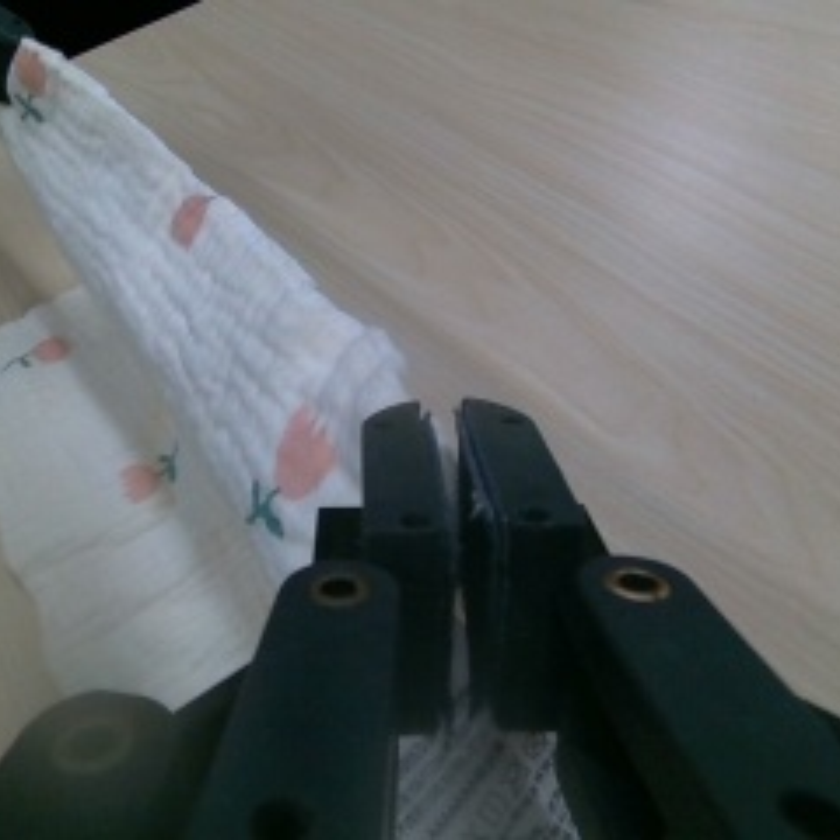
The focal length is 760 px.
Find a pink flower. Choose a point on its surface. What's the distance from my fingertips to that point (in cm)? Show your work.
Where the fingertips would meet: at (433, 463), depth: about 11.2 cm
Pink flower: at (306, 453), depth: about 13.5 cm
Ahead = object depth - fingertip depth = 13.5 - 11.2 = 2.3 cm
Right of the fingertips: about -2.1 cm
Down from the fingertips: about 0.0 cm
Distance = sqrt(ahead^2 + right^2 + down^2) = sqrt(2.3^2 + (-2.1)^2 + 0.0^2) = 3.1 cm
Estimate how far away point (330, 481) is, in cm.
12.8
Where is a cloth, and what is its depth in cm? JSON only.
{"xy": [176, 470], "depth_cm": 27.6}
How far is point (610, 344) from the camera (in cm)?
28.2
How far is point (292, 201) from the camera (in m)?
0.375
